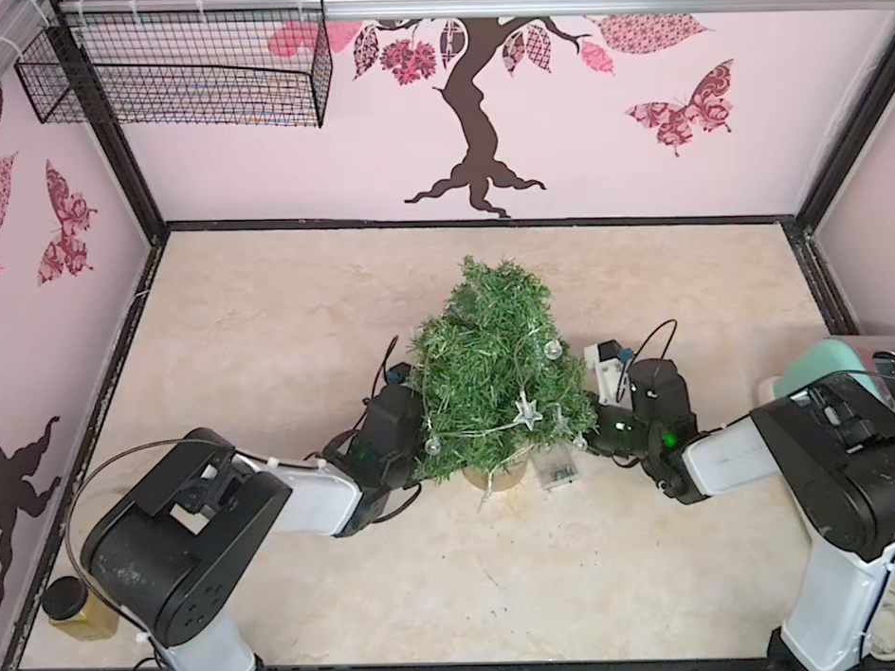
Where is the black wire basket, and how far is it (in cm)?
(274, 69), 82.9 cm
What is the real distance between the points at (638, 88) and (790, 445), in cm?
70.3
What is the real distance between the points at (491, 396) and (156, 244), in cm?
82.9
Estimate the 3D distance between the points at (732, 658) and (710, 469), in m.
0.253
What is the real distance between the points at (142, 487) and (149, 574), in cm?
6.5
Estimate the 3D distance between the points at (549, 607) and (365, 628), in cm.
22.1
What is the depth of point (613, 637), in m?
0.807
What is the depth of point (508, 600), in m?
0.833
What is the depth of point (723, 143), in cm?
118.1
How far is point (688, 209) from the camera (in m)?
1.232
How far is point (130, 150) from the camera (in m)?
1.140
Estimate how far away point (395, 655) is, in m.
0.796
